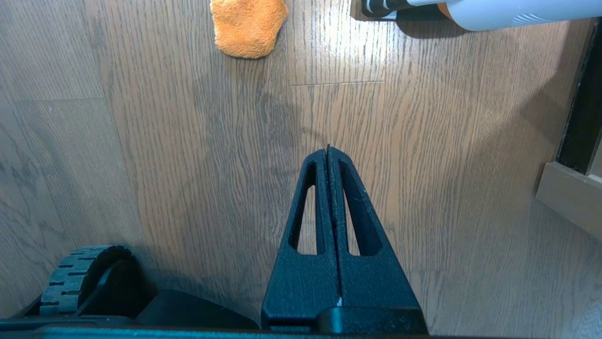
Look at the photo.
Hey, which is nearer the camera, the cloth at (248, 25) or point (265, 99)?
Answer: cloth at (248, 25)
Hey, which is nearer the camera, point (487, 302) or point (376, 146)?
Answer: point (376, 146)
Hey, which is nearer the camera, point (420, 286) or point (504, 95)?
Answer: point (504, 95)
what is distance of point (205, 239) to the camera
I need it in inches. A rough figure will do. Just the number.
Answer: 19
